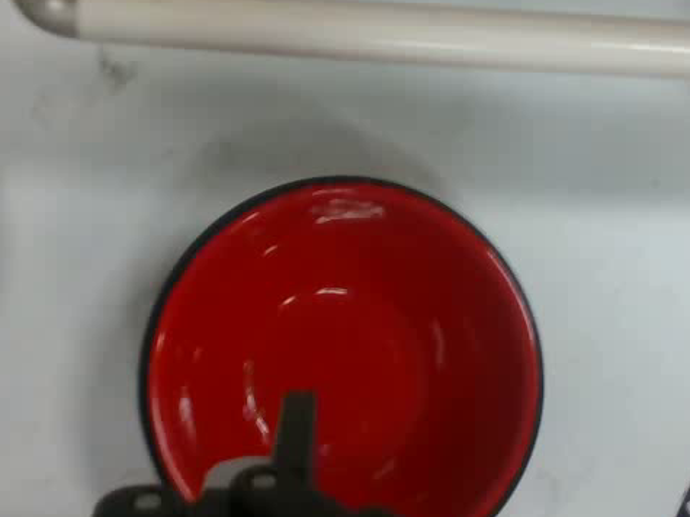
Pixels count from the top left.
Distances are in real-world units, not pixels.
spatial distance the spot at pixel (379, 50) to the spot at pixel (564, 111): 0.156 m
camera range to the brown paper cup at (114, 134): not found
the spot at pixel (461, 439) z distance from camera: 0.377 m
